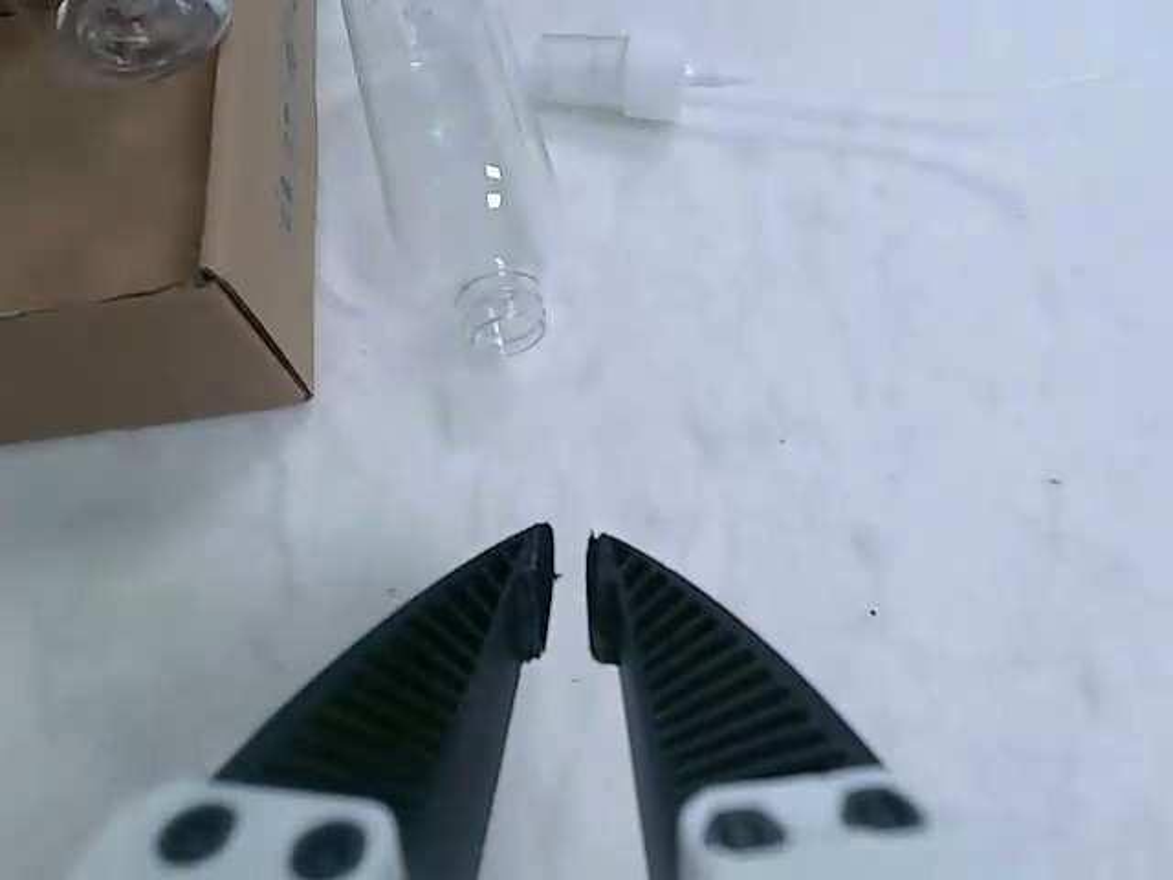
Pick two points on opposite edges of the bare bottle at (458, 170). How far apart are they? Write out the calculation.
Actual span ≈ 5.4 cm
Opposite edges: (381, 188), (544, 151)
Span in the image = √((544 - 381)² + (188 - 151)²) = 167 px
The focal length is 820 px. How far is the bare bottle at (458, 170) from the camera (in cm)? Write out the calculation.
Distance from the camera = focal length × actual span / span in the image = 820 × 5.4 / 167 = 26.5 cm
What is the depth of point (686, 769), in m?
0.09
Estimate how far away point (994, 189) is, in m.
0.28
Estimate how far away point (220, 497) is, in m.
0.22
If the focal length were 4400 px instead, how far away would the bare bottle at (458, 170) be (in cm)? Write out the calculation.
Distance from the camera = focal length × actual span / span in the image = 4400 × 5.4 / 167 = 142.3 cm
